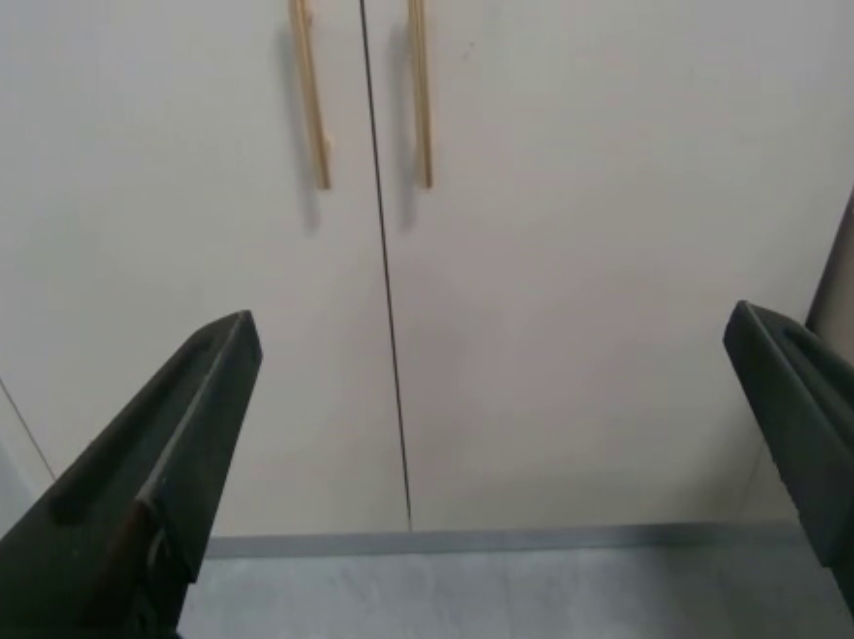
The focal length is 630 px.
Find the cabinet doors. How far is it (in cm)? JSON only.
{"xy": [607, 233], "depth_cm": 53.6}
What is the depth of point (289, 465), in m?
0.69
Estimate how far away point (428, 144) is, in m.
0.47
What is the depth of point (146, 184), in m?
0.50
